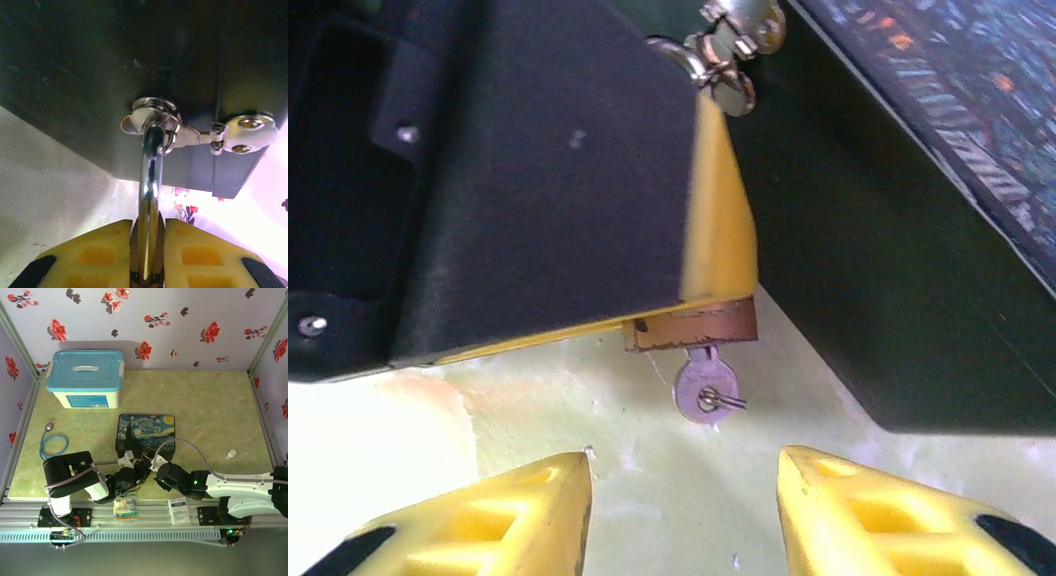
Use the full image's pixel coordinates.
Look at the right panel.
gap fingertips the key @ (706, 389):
0.02 metres
